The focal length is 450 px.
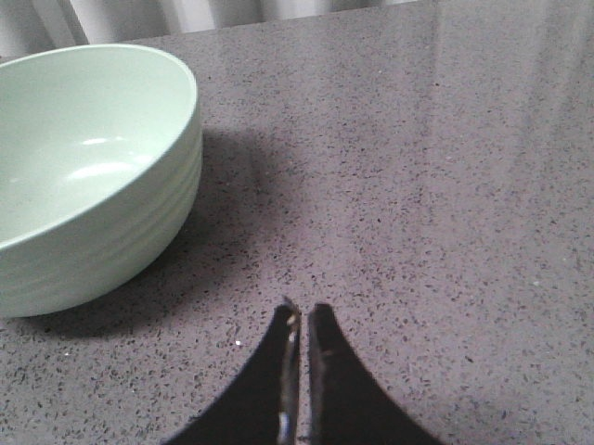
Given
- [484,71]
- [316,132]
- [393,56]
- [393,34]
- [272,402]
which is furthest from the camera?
[393,34]

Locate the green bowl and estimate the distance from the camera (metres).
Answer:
[88, 167], 0.340 metres

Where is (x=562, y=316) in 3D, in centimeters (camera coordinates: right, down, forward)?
(13.1, 5.2, 23.0)

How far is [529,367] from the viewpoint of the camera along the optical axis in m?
0.214

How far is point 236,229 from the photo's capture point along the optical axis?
30.4cm

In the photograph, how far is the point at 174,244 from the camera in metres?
0.300

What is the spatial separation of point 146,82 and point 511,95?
0.936ft

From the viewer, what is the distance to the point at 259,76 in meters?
0.458

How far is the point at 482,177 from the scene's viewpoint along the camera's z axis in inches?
12.21

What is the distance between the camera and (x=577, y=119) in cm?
34.2

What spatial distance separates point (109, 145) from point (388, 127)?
21.6 cm

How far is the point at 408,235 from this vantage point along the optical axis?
282 millimetres

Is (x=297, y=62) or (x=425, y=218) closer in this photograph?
(x=425, y=218)

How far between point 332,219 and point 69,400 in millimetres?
178

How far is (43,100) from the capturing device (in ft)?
1.062

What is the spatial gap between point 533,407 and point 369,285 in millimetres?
96

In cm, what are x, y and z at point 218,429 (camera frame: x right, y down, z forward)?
(-1.2, 3.1, 6.6)

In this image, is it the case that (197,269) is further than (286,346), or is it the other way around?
(197,269)

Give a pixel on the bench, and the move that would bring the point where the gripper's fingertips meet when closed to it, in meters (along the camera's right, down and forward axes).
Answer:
(445, 185), offset (0.098, -0.050, 0.192)
